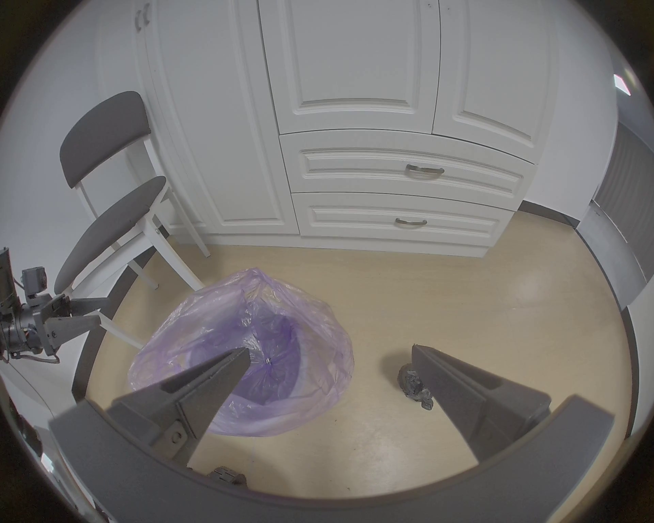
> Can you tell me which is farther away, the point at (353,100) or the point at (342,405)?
The point at (342,405).
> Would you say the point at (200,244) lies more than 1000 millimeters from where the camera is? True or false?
False.
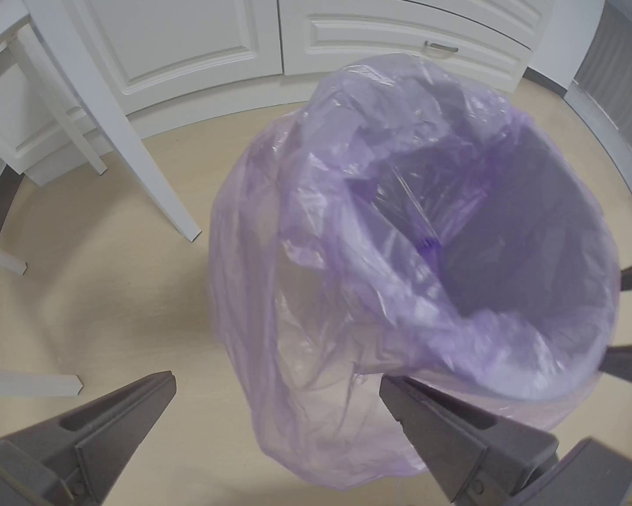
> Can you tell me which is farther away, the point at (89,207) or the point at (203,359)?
The point at (89,207).
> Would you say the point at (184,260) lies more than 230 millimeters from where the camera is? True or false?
True.
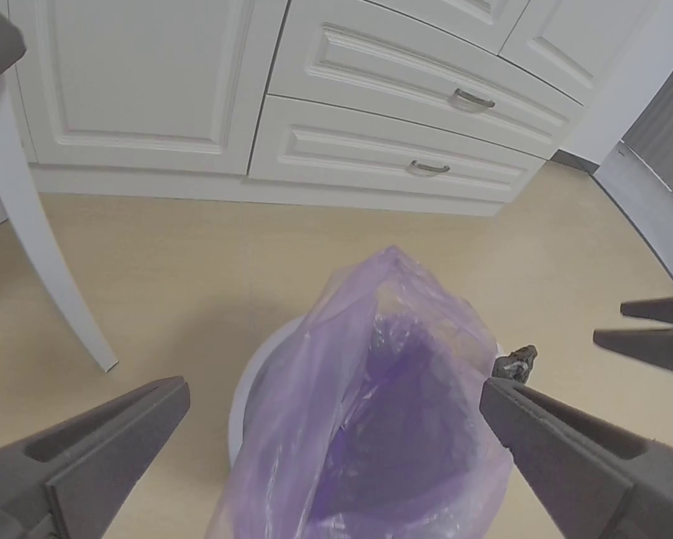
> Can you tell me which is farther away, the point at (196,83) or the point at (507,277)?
The point at (507,277).
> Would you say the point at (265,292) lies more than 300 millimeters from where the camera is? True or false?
True.
